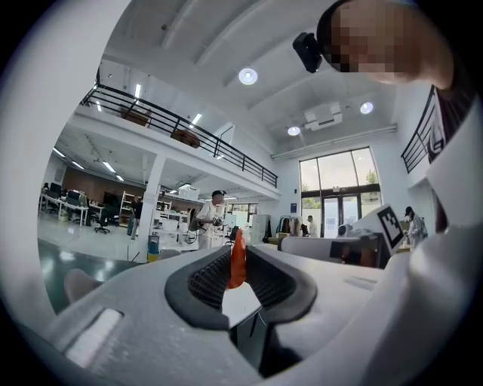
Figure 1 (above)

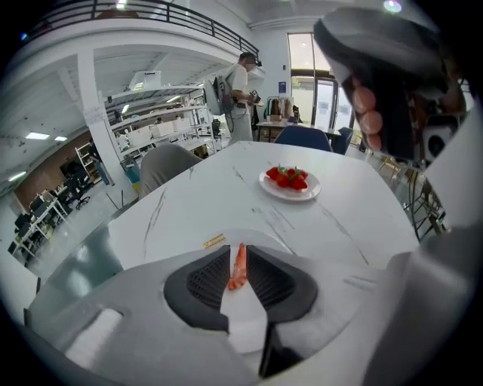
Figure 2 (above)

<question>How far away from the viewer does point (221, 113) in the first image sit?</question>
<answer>Approximately 12.2 ft.</answer>
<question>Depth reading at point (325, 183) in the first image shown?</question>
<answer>The depth is 14.7 ft.</answer>
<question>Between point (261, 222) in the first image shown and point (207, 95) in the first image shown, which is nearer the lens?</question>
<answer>Closer: point (207, 95) in the first image shown</answer>
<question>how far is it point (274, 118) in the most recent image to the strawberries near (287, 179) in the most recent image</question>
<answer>Best guess: 13.3 ft.</answer>
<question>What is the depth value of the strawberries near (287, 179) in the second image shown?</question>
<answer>Estimated at 0.8 ft.</answer>
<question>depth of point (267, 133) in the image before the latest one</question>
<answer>Roughly 17.9 ft.</answer>
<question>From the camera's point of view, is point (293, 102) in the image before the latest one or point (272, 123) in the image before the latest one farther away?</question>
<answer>Probably point (272, 123) in the image before the latest one.</answer>
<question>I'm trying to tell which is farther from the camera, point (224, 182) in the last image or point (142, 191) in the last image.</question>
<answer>The farther one is point (142, 191) in the last image.</answer>
